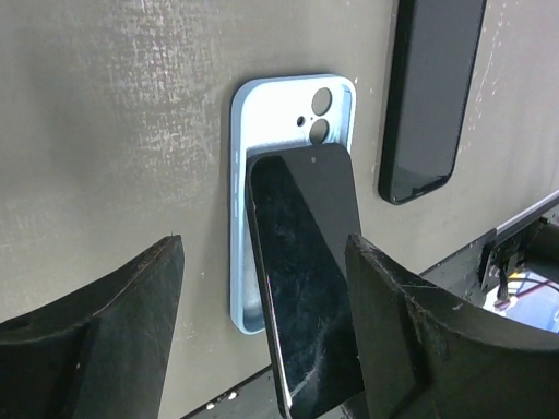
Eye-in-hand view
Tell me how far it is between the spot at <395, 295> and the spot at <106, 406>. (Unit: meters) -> 0.062 meters
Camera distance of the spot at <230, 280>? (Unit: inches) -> 9.8 inches
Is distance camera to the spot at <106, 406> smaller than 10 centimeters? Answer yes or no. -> yes
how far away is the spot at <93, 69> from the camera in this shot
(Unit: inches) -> 6.2 inches
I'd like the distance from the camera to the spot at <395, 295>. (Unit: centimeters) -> 9.3 centimeters
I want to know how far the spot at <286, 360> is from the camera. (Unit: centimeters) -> 24.2 centimeters
